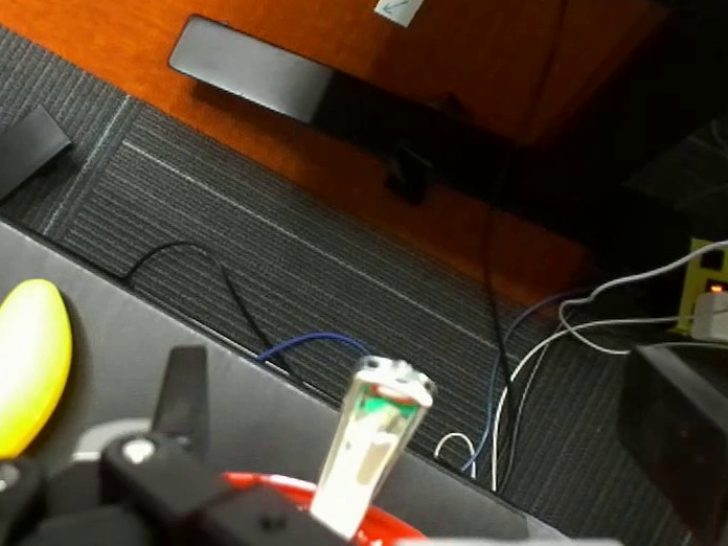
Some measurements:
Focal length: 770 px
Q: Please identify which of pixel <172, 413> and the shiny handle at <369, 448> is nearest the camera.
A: pixel <172, 413>
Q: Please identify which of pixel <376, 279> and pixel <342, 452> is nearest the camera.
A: pixel <342, 452>
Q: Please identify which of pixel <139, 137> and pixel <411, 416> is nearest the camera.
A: pixel <411, 416>
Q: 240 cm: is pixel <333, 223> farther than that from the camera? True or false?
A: False
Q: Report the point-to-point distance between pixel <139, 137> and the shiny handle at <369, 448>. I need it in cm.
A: 99.0
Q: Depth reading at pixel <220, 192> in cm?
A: 105.7
